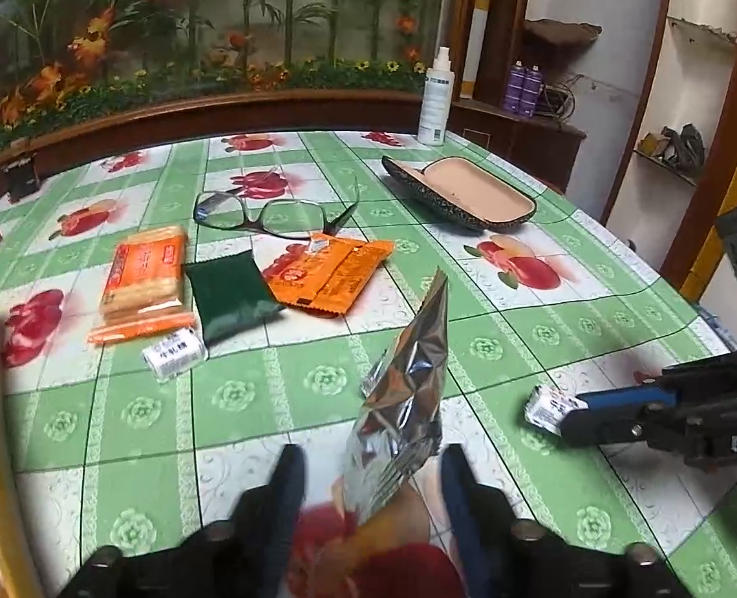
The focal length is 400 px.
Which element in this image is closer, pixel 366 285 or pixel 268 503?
pixel 268 503

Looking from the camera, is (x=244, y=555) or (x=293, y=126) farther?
(x=293, y=126)

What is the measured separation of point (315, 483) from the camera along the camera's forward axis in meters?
0.159

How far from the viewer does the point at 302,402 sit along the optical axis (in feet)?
0.640

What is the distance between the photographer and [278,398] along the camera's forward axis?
0.195 m

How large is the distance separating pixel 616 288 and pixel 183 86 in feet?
4.327

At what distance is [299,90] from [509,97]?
31.05 inches

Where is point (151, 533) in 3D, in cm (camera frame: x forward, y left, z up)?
(12.7, 9.3, -9.5)

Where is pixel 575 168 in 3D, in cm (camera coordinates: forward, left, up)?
(154.7, -91.5, 61.1)

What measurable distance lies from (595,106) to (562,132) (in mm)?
218

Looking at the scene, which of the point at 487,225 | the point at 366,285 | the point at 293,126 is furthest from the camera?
the point at 293,126

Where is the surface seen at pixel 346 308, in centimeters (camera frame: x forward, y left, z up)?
(23.5, 1.3, -0.5)

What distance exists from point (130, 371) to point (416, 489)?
0.170m

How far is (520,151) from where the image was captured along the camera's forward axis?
1414 millimetres

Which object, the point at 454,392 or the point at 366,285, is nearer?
the point at 454,392

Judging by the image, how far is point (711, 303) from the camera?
96.5 cm

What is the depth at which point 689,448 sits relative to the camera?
0.109m

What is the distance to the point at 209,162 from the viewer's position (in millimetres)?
492

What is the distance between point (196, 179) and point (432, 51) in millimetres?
1247

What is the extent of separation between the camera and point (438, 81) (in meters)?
0.572

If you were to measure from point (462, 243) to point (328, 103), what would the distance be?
3.530ft

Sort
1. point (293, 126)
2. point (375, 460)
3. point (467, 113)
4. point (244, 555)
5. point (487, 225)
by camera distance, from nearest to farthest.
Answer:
point (244, 555) → point (375, 460) → point (487, 225) → point (293, 126) → point (467, 113)

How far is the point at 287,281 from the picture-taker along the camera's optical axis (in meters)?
0.260
